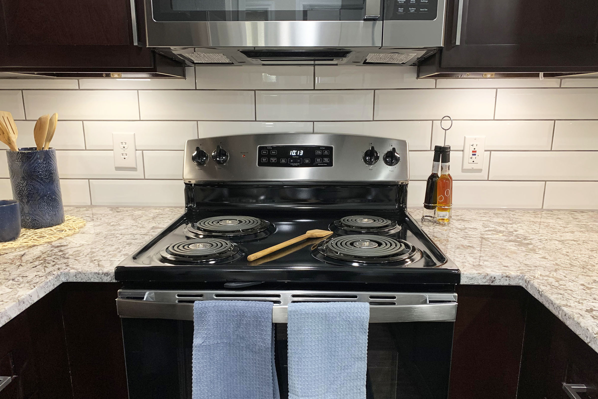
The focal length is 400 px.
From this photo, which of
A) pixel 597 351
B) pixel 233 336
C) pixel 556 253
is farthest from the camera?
pixel 556 253

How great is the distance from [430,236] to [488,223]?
11.3 inches

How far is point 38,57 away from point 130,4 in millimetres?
309

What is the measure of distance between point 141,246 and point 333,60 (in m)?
0.82

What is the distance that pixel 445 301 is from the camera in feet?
2.93

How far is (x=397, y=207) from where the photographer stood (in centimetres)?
136

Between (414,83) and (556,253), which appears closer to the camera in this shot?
(556,253)

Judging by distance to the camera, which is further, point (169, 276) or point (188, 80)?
point (188, 80)

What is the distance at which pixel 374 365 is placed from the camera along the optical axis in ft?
3.09

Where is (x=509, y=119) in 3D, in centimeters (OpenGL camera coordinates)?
(75, 29, -145)

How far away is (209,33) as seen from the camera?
106 centimetres

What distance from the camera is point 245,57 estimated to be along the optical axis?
49.7 inches

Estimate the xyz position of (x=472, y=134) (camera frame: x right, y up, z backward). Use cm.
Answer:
(63, 24, -147)

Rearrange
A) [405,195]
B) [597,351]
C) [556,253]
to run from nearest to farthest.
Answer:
[597,351], [556,253], [405,195]

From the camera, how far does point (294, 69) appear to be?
1453mm

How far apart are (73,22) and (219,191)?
2.08 feet

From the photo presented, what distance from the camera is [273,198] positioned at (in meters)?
1.37

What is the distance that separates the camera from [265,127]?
150 cm

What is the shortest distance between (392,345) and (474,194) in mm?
814

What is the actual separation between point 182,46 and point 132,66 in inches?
6.5

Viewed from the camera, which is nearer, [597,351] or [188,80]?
[597,351]

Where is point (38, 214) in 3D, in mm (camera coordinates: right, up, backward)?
(-777, -43, -1204)

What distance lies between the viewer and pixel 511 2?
42.4 inches
